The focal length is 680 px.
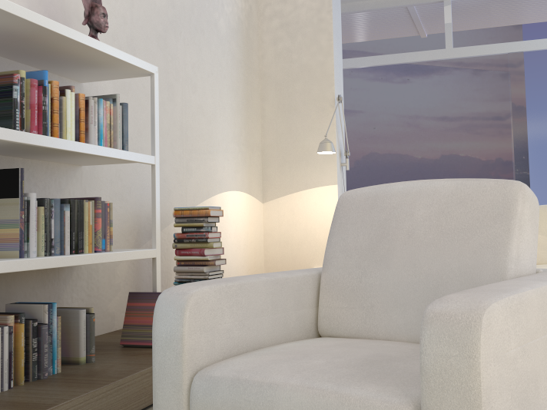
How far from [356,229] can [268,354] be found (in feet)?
1.77

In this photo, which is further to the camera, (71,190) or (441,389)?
(71,190)

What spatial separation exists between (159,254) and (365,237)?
1.58 metres

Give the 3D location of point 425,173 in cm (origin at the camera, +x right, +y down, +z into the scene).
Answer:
(310, -64, 1387)

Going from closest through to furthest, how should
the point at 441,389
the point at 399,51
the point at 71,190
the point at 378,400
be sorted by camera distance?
the point at 441,389, the point at 378,400, the point at 71,190, the point at 399,51

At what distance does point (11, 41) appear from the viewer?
111 inches

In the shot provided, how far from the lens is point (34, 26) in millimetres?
2609

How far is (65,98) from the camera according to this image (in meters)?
2.84

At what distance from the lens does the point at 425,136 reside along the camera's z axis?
13.9 meters

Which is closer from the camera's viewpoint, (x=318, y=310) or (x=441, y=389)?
(x=441, y=389)

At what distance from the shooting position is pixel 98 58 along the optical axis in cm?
312

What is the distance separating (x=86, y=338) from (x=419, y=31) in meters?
7.91

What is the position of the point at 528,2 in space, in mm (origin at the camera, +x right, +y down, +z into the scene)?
(3239, -2573, 8527)

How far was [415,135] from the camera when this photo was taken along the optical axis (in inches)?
544

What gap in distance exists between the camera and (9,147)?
2.75 meters

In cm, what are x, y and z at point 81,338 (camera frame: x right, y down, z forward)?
(-81, 57, 291)

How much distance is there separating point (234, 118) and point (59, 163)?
2422mm

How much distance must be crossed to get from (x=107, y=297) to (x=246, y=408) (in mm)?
2376

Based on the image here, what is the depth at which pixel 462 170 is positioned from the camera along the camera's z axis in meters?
14.2

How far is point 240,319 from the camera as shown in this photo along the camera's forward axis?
191cm

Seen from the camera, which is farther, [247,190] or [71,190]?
[247,190]

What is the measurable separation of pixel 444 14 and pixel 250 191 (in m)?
3.97

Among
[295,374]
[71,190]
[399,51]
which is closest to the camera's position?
[295,374]
